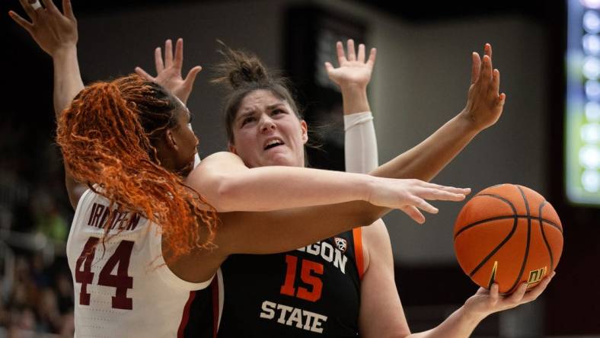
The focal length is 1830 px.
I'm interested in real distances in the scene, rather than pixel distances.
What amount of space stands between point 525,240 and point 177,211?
1095 millimetres

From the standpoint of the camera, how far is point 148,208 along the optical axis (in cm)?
496

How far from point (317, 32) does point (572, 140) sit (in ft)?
13.1

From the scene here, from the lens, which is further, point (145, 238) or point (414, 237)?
point (414, 237)

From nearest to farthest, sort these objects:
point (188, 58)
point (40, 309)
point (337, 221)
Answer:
1. point (337, 221)
2. point (40, 309)
3. point (188, 58)

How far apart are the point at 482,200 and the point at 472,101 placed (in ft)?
1.22

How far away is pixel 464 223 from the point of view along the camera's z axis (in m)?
5.65

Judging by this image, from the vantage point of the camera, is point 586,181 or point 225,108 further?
point 586,181

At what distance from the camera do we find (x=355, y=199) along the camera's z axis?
16.3ft

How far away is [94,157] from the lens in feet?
16.6

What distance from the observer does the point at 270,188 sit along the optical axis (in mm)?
4949

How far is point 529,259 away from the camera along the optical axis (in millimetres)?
5395

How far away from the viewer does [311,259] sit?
20.4ft

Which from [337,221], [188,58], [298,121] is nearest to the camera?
[337,221]

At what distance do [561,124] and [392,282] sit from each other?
1812cm

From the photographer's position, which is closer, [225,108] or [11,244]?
[225,108]

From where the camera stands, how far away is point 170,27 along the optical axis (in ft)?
85.4

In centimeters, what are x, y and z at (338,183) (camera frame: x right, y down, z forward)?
(10, 4, 491)

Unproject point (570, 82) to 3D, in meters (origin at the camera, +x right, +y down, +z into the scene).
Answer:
(3.11, -0.99, 21.05)

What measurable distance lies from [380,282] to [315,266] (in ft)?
1.23

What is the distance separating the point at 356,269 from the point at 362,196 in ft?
5.26

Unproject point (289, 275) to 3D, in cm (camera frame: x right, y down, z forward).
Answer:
(-3, 36, 612)

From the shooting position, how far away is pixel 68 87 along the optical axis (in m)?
6.89
